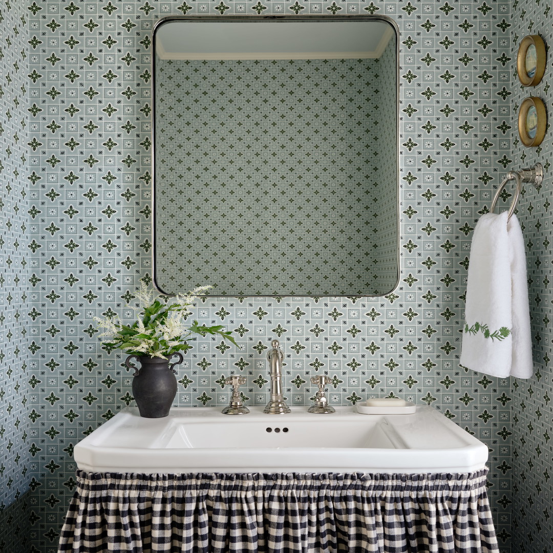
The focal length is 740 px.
How far into the scene is the chrome towel ring, counting from the camera?
A: 7.03 m
B: 0.77 m
C: 1.61 m
D: 3.37 m

C

Between the rectangular wall mirror at 277,155 and the chrome towel ring at 519,179, how far is it?
A: 0.55 m
B: 0.39 m

A

What depth does the camera see the rectangular wall mirror at 277,155 at?
A: 0.85 m
B: 1.22 m
C: 1.75 m
D: 0.59 m

C

Quick question, how long is the white marble soap dish?
A: 0.14 m
B: 0.08 m

A

What is the maximum extent of the black ceramic vase?
A: 0.37 m
B: 0.13 m
C: 0.22 m

B

